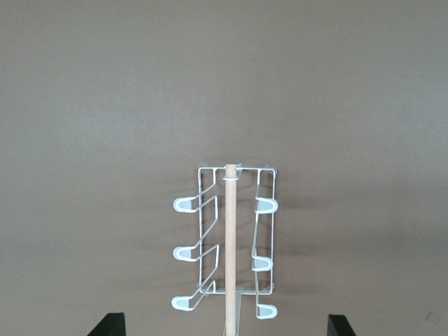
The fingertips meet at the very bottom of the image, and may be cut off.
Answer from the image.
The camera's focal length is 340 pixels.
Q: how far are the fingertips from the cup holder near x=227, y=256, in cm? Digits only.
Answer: 27.6
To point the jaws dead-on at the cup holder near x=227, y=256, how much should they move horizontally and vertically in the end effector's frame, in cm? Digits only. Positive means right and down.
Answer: [-1.6, 2.7]
